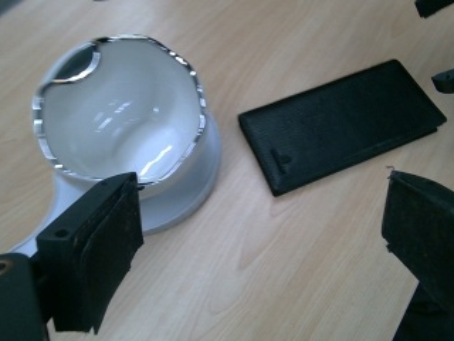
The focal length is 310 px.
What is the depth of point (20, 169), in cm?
32.0
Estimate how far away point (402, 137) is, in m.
0.298
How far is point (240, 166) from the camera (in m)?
0.310
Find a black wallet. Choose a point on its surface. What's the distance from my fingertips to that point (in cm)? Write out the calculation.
Where the fingertips would meet: at (254, 191), depth ≈ 11.4 cm
Black wallet: at (321, 131), depth ≈ 30.4 cm
Forward = object depth − fingertip depth = 30.4 − 11.4 = 19.0 cm
Right of the fingertips ≈ 8.2 cm
Down from the fingertips ≈ -4.6 cm
Distance = √(forward² + right² + down²) = √(19.0² + 8.2² + (-4.6)²) = 21.2 cm
